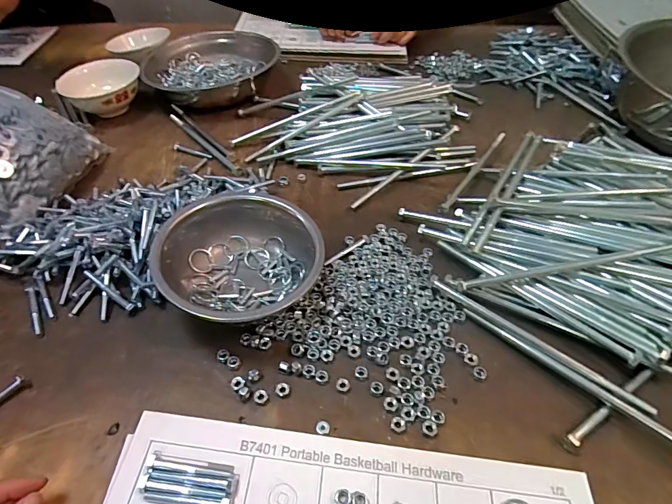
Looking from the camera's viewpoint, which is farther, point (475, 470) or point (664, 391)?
point (664, 391)

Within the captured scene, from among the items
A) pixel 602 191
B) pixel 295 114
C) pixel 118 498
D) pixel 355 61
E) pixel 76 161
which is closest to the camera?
pixel 118 498

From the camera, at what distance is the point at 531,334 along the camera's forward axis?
0.43 m

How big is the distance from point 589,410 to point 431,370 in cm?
14.2

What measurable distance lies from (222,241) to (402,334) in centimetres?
24.0

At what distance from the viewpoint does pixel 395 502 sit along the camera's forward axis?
324 millimetres

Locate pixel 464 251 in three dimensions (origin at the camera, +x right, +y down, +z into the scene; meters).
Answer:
(0.151, -0.001, 0.491)

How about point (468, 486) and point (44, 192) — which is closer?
point (468, 486)

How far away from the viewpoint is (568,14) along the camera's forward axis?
3.449 feet

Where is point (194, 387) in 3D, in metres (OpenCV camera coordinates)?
(-0.140, 0.133, 0.387)

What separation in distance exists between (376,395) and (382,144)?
39.7cm

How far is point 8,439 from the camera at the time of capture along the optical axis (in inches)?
13.76

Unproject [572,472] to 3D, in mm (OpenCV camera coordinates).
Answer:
(192, 180, 344)

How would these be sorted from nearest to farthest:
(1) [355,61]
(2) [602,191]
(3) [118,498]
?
(3) [118,498]
(2) [602,191]
(1) [355,61]

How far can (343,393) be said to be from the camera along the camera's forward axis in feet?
1.28

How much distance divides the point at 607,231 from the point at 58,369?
628 millimetres

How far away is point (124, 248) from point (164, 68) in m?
0.53

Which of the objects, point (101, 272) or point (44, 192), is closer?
point (101, 272)

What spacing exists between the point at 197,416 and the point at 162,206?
26.7 cm

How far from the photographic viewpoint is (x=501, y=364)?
41.8 cm

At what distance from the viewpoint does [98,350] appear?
41.5cm

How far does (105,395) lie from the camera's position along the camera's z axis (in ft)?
1.25

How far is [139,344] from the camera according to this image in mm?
418
